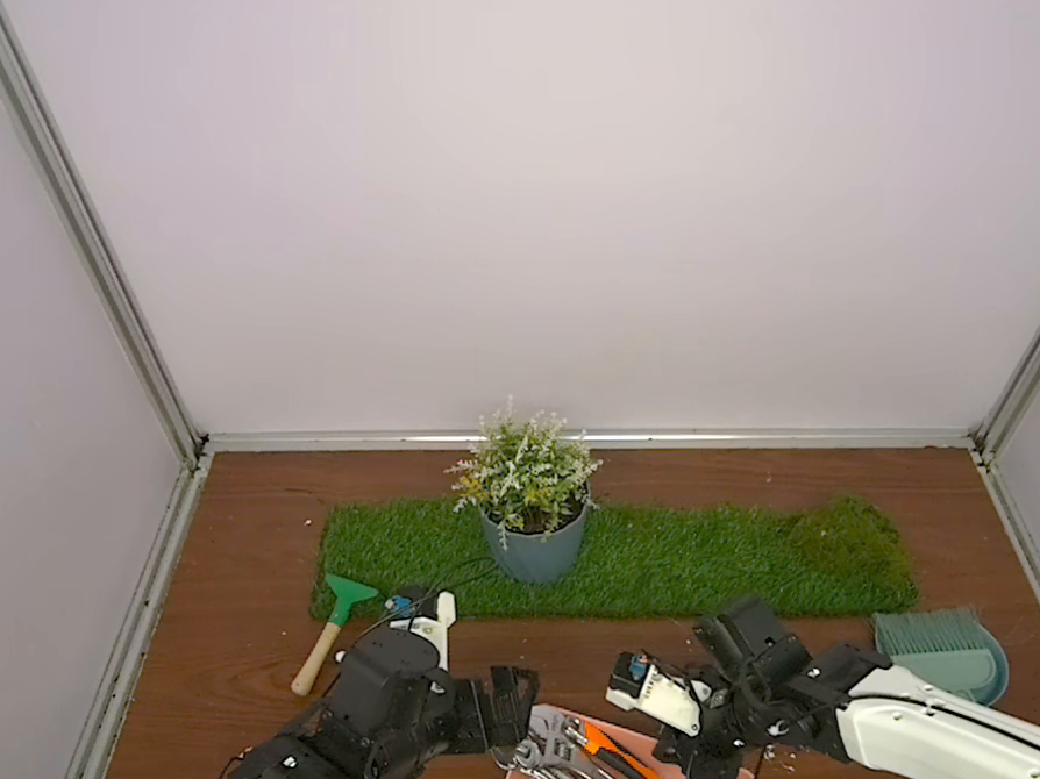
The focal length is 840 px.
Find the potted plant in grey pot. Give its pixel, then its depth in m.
(528, 474), 0.947 m
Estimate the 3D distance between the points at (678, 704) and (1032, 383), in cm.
74.6
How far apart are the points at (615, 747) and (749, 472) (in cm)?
50.7
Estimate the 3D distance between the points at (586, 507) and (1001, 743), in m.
0.538
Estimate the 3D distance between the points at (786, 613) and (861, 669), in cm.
41.9
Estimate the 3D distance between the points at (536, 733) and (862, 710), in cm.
35.2
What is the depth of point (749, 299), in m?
1.078
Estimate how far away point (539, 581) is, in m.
1.058
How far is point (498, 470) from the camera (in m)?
0.963
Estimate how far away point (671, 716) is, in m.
0.766
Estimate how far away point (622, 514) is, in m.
1.123
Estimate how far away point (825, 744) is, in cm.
62.9
